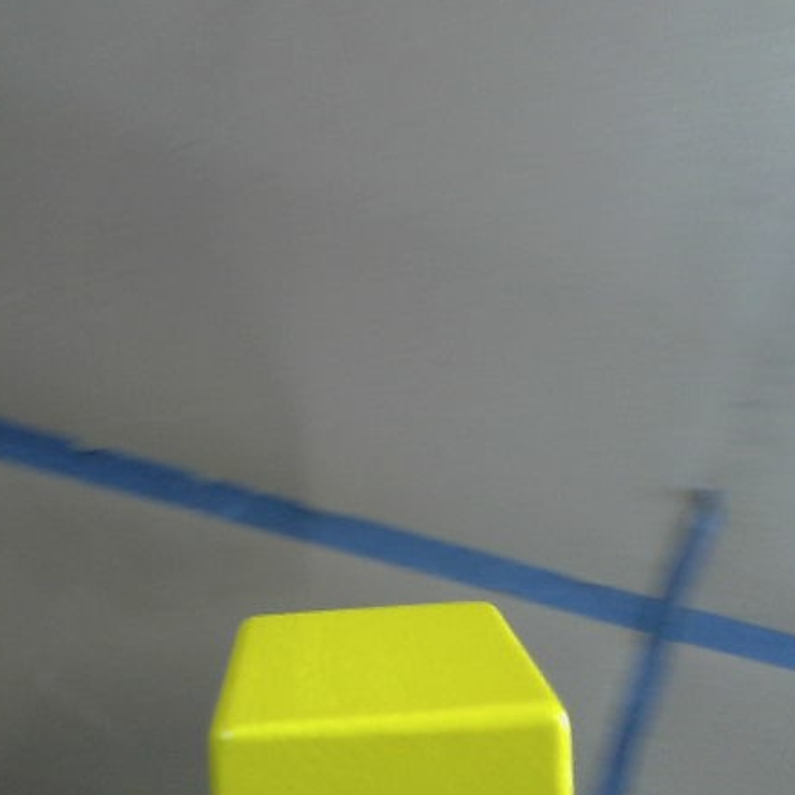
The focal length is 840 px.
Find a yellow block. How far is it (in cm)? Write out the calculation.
Position in the image: (392, 725)
Opposite edges: (212, 725), (567, 725)
Apparent size = 567 − 212 = 355 px
True size ≈ 5.2 cm
Distance = focal length × true size ÷ apparent size = 840 × 5.2 ÷ 355 = 12.3 cm
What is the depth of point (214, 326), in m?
0.220
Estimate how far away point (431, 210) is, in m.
0.226
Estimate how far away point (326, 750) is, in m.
0.121
